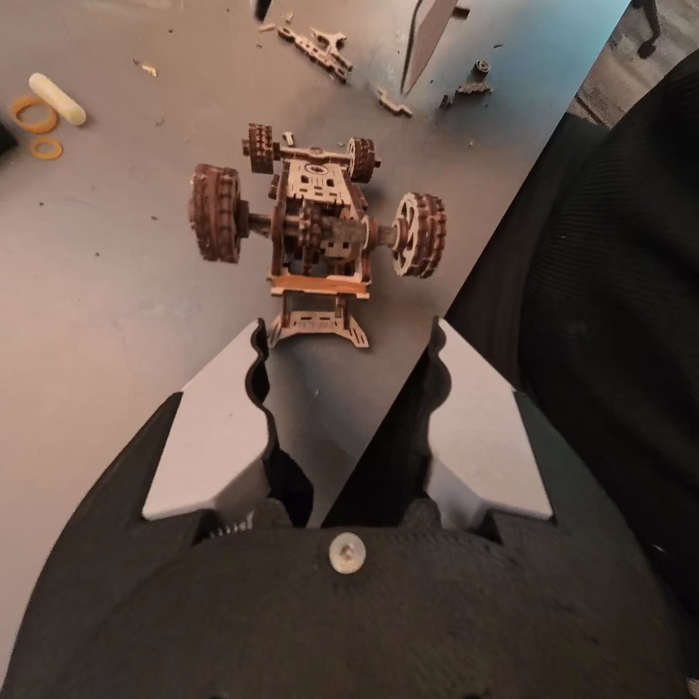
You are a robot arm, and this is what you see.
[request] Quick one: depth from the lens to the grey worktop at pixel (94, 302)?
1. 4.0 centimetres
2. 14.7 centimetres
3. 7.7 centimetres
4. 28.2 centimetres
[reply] 2
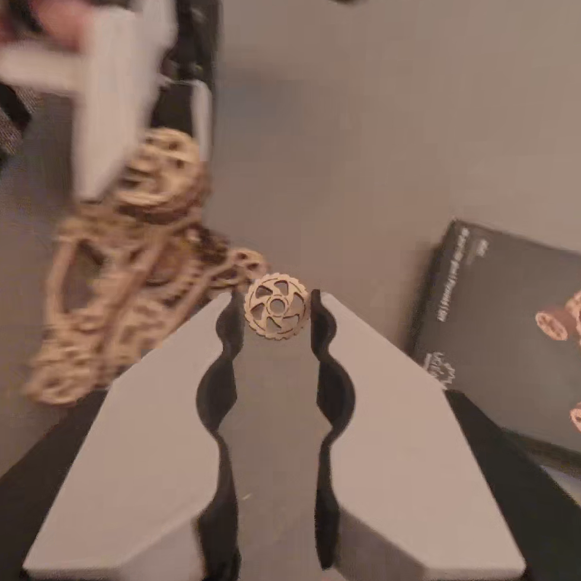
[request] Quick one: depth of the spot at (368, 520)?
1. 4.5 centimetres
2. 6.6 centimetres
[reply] 2
